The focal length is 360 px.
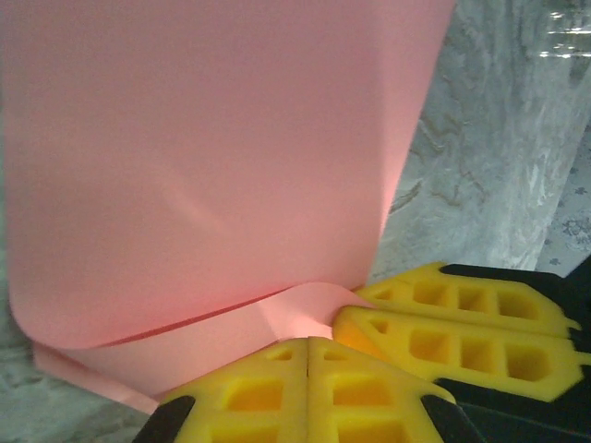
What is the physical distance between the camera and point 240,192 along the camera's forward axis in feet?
0.254

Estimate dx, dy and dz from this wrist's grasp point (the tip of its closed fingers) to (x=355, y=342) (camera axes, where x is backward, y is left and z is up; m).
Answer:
(-0.012, -0.015, 0.000)

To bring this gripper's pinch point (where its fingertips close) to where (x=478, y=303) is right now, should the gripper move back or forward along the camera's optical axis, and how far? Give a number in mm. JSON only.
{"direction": "forward", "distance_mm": 20}

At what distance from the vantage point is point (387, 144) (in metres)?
0.115

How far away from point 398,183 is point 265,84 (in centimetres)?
7.0

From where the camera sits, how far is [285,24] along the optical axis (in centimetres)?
7.2

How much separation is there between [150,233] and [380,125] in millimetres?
74

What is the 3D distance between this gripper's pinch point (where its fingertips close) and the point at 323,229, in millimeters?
35

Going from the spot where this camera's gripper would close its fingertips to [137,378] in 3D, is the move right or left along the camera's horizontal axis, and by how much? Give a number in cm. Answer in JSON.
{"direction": "left", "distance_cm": 3.3}

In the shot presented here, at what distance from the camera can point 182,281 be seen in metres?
0.073

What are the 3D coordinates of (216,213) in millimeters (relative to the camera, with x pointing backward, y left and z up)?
(-74, 17, 2)

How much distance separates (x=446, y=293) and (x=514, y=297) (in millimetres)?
20

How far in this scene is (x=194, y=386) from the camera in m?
0.067

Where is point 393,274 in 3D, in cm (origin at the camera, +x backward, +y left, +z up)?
(-14.9, -3.9, -2.2)

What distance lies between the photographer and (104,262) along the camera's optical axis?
0.197 feet

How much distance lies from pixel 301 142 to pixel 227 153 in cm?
2.1

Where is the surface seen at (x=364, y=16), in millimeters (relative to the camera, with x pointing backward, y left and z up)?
(-88, -16, 50)

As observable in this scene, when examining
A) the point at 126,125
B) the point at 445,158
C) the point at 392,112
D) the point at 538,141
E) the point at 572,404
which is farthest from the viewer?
the point at 538,141

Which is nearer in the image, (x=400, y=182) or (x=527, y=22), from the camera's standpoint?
(x=400, y=182)

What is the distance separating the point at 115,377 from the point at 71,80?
0.052 metres

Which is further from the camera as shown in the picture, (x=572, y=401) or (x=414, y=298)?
(x=414, y=298)

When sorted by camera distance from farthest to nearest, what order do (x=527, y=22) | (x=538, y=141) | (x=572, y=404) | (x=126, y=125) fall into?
(x=538, y=141) → (x=527, y=22) → (x=572, y=404) → (x=126, y=125)

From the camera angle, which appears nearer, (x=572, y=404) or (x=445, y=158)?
(x=572, y=404)

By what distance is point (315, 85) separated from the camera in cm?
8.4

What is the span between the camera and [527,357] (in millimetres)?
95

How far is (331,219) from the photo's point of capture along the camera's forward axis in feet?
0.346

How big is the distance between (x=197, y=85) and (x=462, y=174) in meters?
0.147
